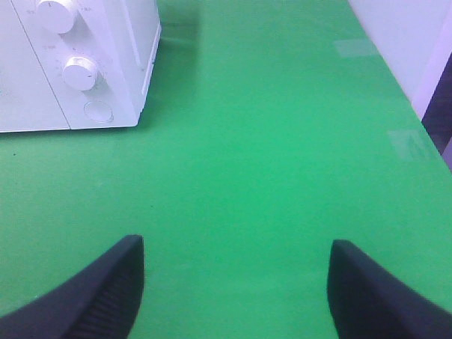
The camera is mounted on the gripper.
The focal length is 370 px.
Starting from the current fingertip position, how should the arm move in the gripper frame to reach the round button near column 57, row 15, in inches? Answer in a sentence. The hand-frame displacement from the fingertips to the round button near column 57, row 15 is 7.1 inches left, 3.1 inches up and 12.5 inches forward.
